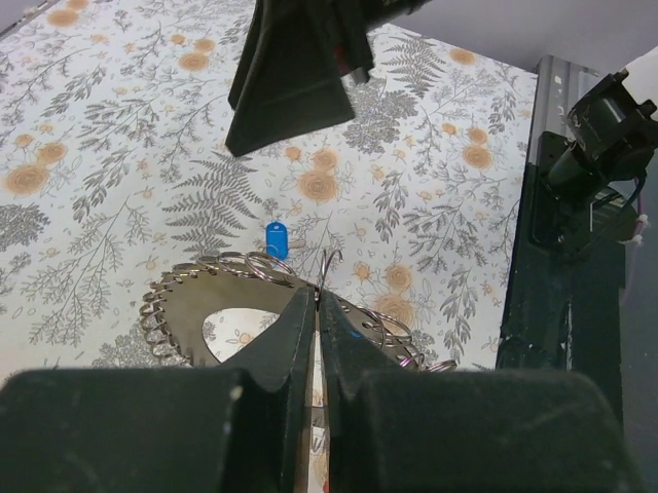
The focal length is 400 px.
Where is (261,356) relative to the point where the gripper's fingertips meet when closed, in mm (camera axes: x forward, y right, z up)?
(-65, -11, -4)

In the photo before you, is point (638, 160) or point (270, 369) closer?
point (270, 369)

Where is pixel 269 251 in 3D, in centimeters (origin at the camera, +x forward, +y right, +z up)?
(41.4, -5.2, -0.1)

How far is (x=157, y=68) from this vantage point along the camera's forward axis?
0.54 metres

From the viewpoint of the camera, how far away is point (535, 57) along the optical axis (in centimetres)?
66.8

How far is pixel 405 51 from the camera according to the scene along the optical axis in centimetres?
62.6

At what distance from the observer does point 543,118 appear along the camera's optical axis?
1.922ft

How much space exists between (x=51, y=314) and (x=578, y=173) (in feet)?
1.86

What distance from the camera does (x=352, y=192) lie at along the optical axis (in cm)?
47.1

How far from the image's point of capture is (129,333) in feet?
1.18

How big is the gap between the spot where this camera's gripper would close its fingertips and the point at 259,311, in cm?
24.6

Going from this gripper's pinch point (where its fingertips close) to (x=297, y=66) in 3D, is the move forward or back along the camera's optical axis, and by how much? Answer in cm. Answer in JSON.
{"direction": "forward", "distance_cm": 6.5}

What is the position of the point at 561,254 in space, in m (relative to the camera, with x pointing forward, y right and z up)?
(0.463, 0.279, -0.005)

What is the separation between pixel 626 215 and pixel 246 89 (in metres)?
0.51

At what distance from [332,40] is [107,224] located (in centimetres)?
30.8

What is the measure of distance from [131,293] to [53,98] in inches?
11.53

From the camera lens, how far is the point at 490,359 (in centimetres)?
38.9

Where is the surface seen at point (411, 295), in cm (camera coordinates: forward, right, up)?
(41.4, 9.3, -4.6)

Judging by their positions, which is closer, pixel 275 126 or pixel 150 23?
pixel 275 126

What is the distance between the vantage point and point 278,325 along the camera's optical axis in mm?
106

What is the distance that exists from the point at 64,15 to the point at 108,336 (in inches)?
19.48

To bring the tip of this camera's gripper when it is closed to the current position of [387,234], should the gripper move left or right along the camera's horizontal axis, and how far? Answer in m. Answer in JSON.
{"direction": "right", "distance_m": 0.075}

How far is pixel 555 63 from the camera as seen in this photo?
2.151 ft

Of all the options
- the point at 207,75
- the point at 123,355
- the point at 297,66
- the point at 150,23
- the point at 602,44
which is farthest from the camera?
the point at 602,44

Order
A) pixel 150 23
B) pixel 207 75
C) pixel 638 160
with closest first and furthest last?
pixel 638 160, pixel 207 75, pixel 150 23

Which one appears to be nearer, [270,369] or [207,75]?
[270,369]

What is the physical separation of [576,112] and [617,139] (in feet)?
0.18
